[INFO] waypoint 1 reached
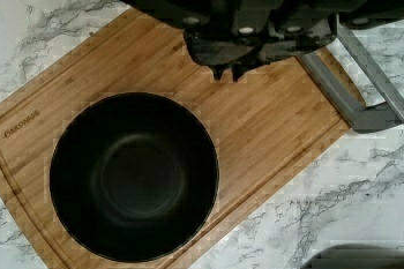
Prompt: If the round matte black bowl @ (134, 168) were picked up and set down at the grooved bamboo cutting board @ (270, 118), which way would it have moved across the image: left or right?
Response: right

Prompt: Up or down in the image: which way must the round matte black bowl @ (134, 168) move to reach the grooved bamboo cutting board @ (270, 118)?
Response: up

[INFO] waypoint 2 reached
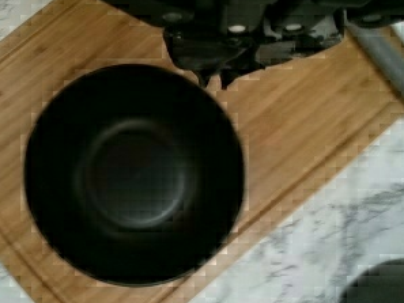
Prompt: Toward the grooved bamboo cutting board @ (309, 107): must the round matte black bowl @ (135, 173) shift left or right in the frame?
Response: right

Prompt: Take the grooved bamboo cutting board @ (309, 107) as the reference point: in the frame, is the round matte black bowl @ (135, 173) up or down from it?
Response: down

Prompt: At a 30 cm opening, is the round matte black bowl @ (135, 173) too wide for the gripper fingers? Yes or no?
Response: no

